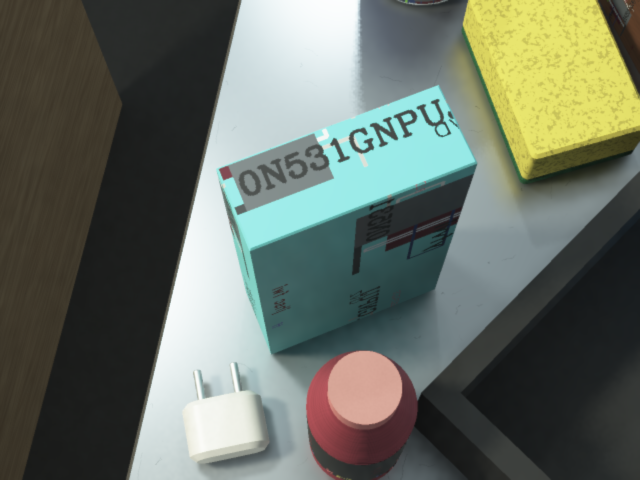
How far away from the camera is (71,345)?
4.713 ft

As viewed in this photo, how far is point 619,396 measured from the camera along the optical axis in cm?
55.5

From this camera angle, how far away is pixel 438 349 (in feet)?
1.860

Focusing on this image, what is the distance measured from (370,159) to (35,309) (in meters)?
0.980

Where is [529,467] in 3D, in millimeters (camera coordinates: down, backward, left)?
(100, -473, -92)

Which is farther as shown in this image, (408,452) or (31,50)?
(31,50)

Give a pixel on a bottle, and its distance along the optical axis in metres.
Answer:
(360, 415), 0.429 metres

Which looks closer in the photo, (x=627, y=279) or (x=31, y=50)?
(x=627, y=279)

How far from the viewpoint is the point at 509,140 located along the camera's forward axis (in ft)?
1.951

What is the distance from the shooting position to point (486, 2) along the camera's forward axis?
1.943 feet

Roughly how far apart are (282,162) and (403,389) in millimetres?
113

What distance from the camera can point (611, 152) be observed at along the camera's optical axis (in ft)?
1.933

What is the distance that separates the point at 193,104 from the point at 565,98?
103.6 cm

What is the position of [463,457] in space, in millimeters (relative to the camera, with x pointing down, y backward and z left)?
(104, -515, -69)

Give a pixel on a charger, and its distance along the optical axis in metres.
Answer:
(224, 422), 0.532 metres

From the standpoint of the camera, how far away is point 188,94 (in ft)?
5.113

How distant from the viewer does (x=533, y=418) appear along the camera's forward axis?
0.552 m

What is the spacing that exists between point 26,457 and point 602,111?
1.028 metres

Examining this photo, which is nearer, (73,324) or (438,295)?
(438,295)
